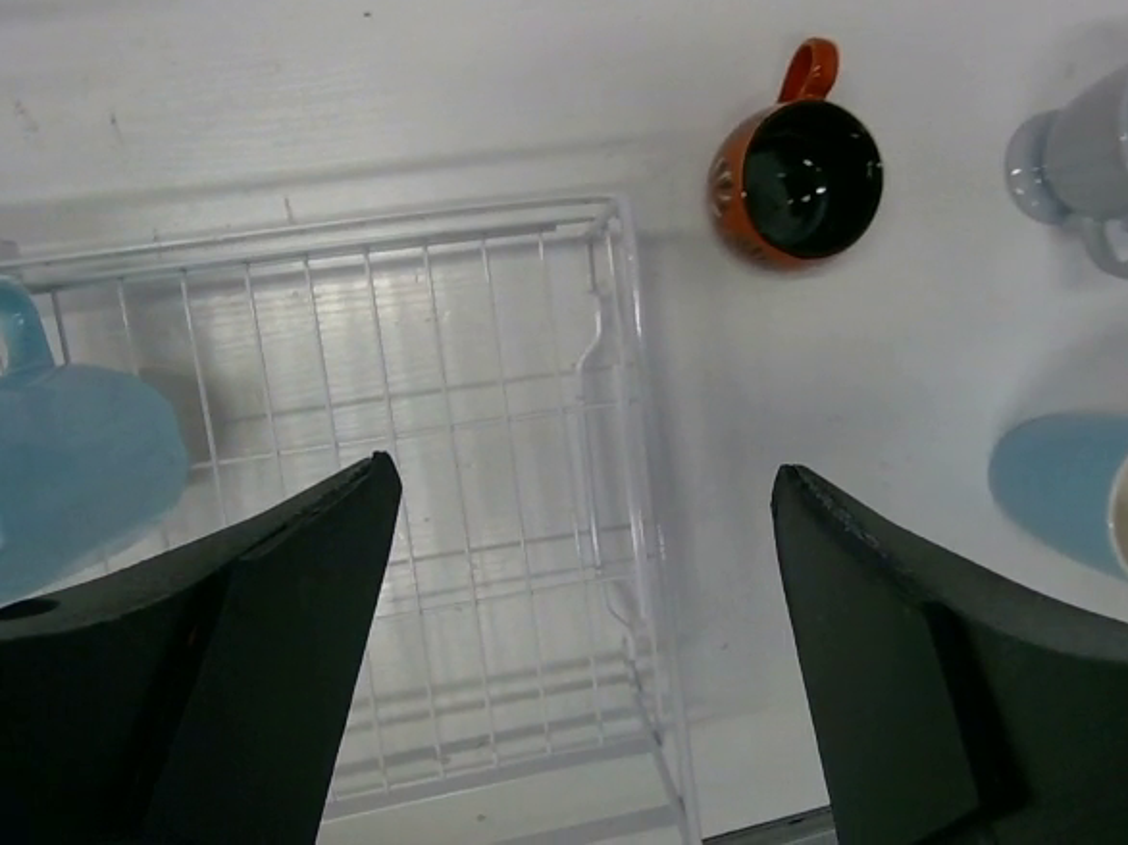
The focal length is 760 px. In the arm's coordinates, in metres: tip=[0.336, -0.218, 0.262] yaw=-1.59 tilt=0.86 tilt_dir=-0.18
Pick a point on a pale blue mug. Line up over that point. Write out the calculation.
Pale blue mug: pixel (91, 445)
Where the gripper would land: (518, 406)
Gap right in the image ≈ -0.159 m
Gap up in the image ≈ -0.009 m
Image right, in the arm's axes = (cos(yaw), sin(yaw)) = (cos(-1.59), sin(-1.59)) = (-0.019, -1.000)
Image up, in the arm's axes = (-sin(yaw), cos(yaw)) = (1.000, -0.019)
Move = gap right · image right + gap up · image up = -0.159 · (-0.019, -1.000) + (-0.009) · (1.000, -0.019) = (-0.006, 0.159) m
Goal = tip + move = (0.336, -0.218) + (-0.006, 0.159) = (0.330, -0.059) m
Distance to move = √((-0.006)² + 0.159²) = 0.159 m
Lined up before moving (within 0.02 m)? 0.159 ≥ 0.02, so no
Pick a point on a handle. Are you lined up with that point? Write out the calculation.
Handle: pixel (811, 76)
Where the gripper would land: (518, 406)
Gap right in the image ≈ 0.134 m
Gap up in the image ≈ 0.159 m
Image right, in the arm's axes = (cos(yaw), sin(yaw)) = (cos(-1.59), sin(-1.59)) = (-0.019, -1.000)
Image up, in the arm's axes = (-sin(yaw), cos(yaw)) = (1.000, -0.019)
Move = gap right · image right + gap up · image up = 0.134 · (-0.019, -1.000) + 0.159 · (1.000, -0.019) = (0.156, -0.137) m
Goal = tip + move = (0.336, -0.218) + (0.156, -0.137) = (0.492, -0.355) m
Distance to move = √(0.156² + (-0.137)²) = 0.208 m
Lined up (within 0.02 m)? 0.208 ≥ 0.02, so no
